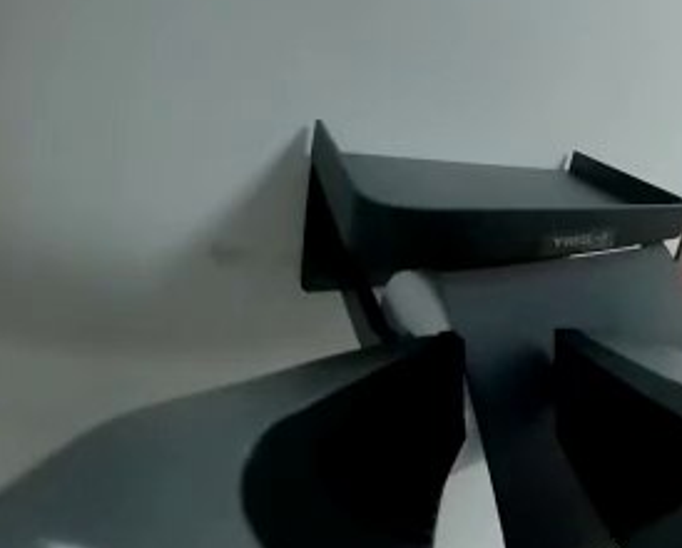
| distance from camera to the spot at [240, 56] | 16.3 cm. |
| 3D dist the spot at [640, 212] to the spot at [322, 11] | 17.1 cm. |
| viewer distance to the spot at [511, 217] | 10.8 cm. |
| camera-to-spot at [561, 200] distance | 16.7 cm. |
